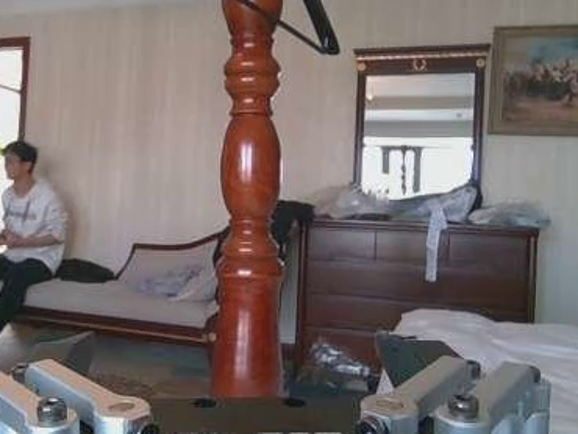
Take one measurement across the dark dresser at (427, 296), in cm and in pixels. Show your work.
Real size ≈ 114.1 cm
Edges: (299, 292), (534, 301)
Size in the image = √((534 − 299)² + (301 − 292)²) = 235 px
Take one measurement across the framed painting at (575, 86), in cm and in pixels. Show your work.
Real size ≈ 60.4 cm
Edges: (575, 25), (575, 135)
Size in the image = 135 − 25 = 110 px
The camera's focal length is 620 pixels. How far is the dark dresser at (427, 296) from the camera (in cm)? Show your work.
Distance from the camera = focal length × real size / size in the image = 620 × 114.1 / 235 = 301.0 cm
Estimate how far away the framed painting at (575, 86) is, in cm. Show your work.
Distance from the camera = focal length × real size / size in the image = 620 × 60.4 / 110 = 340.4 cm
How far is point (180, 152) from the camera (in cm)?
410.7
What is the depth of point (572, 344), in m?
1.434
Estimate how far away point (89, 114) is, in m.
4.339
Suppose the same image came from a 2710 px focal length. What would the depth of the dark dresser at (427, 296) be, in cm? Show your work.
Distance from the camera = focal length × real size / size in the image = 2710 × 114.1 / 235 = 1315.8 cm
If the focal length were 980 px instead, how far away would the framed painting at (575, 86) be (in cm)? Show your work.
Distance from the camera = focal length × real size / size in the image = 980 × 60.4 / 110 = 538.1 cm
